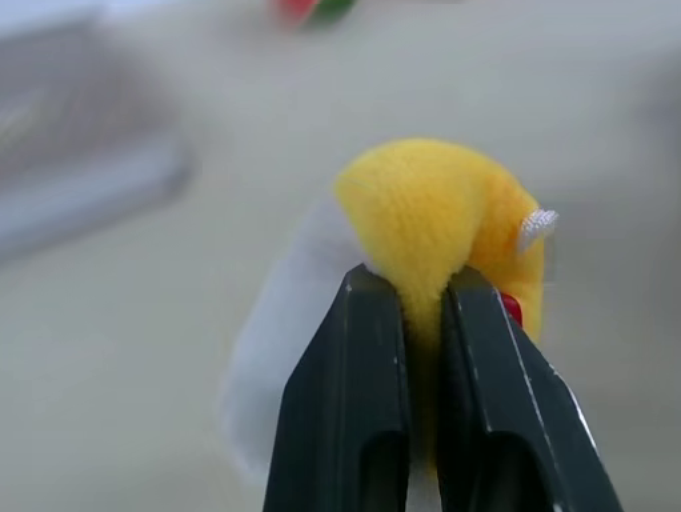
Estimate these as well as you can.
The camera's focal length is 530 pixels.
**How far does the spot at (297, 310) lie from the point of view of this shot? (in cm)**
9.6 cm

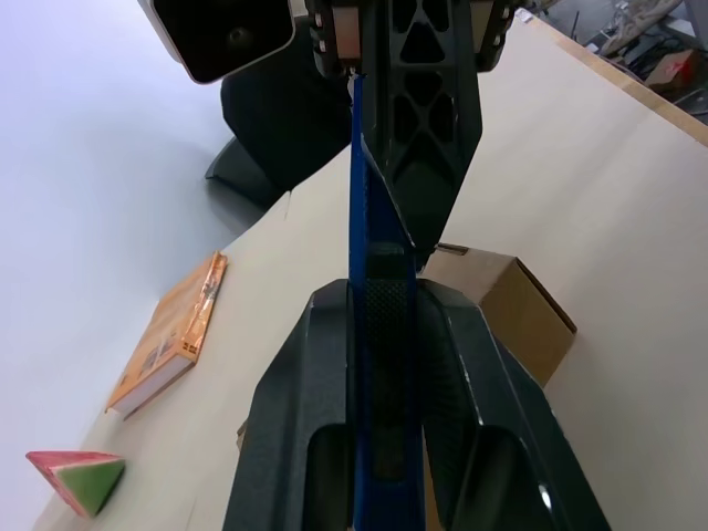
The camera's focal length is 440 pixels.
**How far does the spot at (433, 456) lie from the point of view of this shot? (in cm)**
7.4 cm

